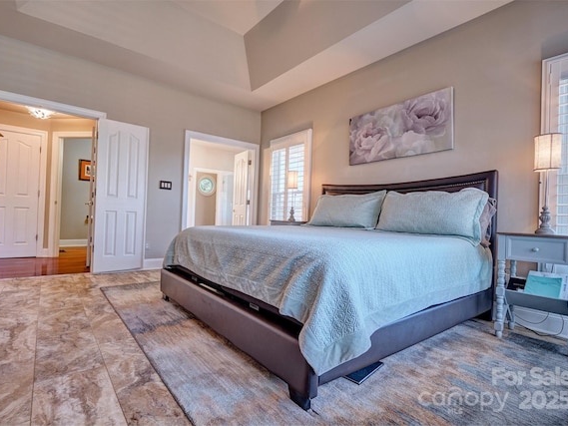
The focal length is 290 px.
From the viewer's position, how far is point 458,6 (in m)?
2.62

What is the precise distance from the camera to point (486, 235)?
2.50 metres

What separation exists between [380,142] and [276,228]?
1828 mm

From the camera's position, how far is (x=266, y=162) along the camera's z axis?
5313 millimetres

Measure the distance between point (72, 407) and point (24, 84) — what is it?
3.77m

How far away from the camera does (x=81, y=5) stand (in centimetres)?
299

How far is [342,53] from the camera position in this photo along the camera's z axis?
336cm

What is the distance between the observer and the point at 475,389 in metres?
1.46

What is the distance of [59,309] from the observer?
92.7 inches

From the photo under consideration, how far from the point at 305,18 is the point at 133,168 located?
2905mm

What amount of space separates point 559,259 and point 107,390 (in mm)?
2714

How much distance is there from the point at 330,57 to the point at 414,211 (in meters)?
2.12

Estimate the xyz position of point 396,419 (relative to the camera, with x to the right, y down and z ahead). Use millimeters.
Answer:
(459, 845, 1206)

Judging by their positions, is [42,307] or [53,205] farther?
[53,205]

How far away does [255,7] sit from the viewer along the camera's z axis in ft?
11.3

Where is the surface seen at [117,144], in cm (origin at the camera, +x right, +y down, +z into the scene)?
(-225, -93, 386)

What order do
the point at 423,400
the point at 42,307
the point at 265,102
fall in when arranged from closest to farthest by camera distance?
the point at 423,400
the point at 42,307
the point at 265,102

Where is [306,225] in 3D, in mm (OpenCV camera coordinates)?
(256, 148, 3322)

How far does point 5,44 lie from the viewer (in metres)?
3.18

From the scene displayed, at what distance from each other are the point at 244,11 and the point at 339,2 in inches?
49.9

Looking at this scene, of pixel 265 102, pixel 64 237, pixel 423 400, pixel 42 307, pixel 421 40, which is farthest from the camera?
pixel 64 237

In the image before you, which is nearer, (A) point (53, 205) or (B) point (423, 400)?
(B) point (423, 400)
